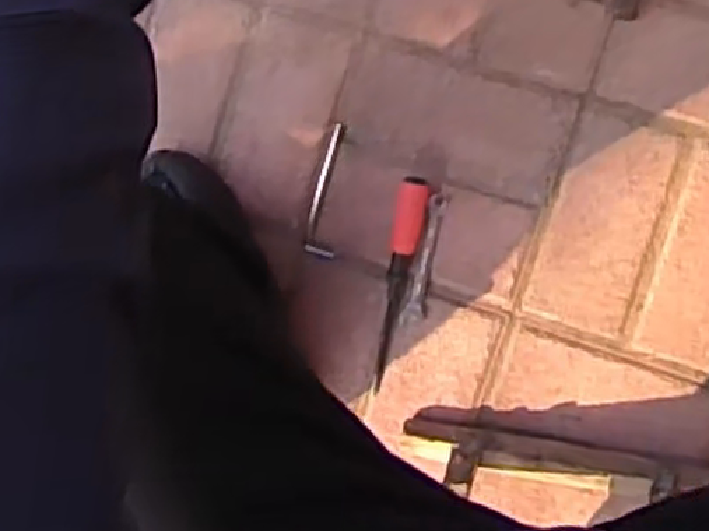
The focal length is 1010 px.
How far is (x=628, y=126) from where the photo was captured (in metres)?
0.881

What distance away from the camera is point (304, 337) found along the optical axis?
932 mm

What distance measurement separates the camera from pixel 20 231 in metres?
0.270

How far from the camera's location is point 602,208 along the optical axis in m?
0.892

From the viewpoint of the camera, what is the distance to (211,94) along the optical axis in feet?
3.034

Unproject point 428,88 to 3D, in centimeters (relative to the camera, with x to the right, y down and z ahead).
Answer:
(6.6, -15.7, 89.7)

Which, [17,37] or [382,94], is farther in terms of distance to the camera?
[382,94]

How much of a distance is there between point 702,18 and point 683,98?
6.9cm

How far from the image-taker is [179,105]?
3.047 ft

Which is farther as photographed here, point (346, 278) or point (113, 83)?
point (346, 278)

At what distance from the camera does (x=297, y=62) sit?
2.986 feet

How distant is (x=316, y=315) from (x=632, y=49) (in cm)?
36.3

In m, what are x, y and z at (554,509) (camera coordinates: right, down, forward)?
(0.174, 0.211, 0.905)

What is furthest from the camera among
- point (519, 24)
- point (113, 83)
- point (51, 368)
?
point (519, 24)

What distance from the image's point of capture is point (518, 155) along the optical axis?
0.896 meters

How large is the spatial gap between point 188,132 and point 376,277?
0.724ft

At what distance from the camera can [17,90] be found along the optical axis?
0.273 meters

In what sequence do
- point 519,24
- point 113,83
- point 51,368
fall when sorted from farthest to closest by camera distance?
point 519,24
point 113,83
point 51,368

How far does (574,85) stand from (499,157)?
8.9 centimetres

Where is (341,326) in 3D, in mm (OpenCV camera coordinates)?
(-12, 54, 920)

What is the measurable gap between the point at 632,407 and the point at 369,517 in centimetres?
45.0

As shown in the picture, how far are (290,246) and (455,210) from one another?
153 millimetres

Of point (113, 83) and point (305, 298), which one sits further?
point (305, 298)
